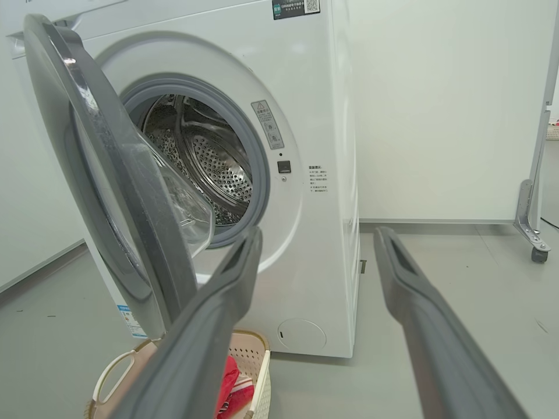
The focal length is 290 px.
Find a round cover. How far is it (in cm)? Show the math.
Pixel: (301, 334)
Opposite edges: (278, 333), (326, 339)
Span in the image = sqrt((326 - 278)^2 + (339 - 333)^2) = 48 px
Actual span ≈ 9.7 cm
Distance from the camera = focal length * actual span / span in the image = 290 * 9.7 / 48 = 58.6 cm
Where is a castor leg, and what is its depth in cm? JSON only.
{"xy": [533, 237], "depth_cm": 84.1}
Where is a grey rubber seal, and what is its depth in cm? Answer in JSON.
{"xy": [261, 174], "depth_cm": 46.1}
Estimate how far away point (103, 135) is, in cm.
21.3
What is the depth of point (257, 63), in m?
0.380
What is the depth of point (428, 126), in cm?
85.3
